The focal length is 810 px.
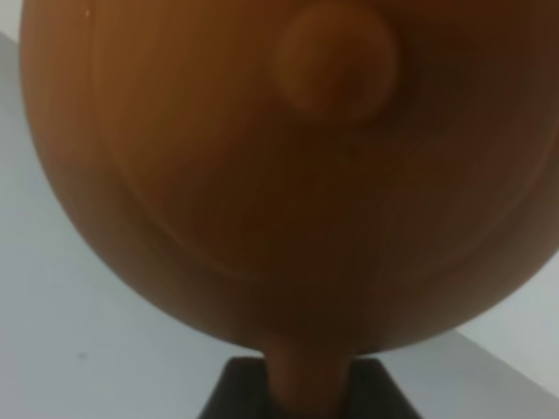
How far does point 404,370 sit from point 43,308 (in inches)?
7.83

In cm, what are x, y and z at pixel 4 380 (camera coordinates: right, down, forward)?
(-13.8, 8.6, 41.6)

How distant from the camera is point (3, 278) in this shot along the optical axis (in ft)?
1.38

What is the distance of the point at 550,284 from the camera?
34.6 centimetres

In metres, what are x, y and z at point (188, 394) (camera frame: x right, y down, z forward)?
(-0.049, 0.099, 0.440)

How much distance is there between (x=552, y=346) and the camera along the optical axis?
390mm

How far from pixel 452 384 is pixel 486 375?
1.9 centimetres

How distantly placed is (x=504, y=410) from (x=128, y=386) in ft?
0.68

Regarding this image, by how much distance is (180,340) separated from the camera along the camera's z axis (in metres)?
0.44

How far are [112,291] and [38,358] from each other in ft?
0.16

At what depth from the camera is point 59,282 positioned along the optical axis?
43.3cm

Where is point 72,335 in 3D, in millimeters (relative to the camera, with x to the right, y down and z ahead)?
(-108, 66, 430)

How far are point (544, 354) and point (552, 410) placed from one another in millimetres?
64

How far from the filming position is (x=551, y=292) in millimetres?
350

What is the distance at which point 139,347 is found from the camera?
43.8 centimetres

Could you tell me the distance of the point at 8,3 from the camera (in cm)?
37.2

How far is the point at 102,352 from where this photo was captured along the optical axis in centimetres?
43.2
